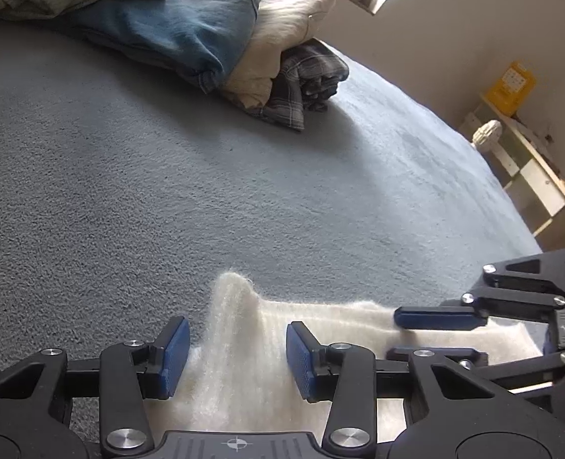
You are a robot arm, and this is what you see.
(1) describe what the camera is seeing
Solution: Black grippers with bluish finger pads are at a cream fuzzy fabric on a grey-blue surface, with a pile of cloth items behind and some furniture with a yellow object off to the right.
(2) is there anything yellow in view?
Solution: Yes, near the top right.
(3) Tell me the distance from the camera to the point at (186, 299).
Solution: approx. 7.2 in
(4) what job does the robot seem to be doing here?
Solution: It looks like it's handling or folding a cream fuzzy garment.
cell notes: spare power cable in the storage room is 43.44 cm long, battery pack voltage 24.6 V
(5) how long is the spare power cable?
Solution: The spare power cable is 43.44 cm long.
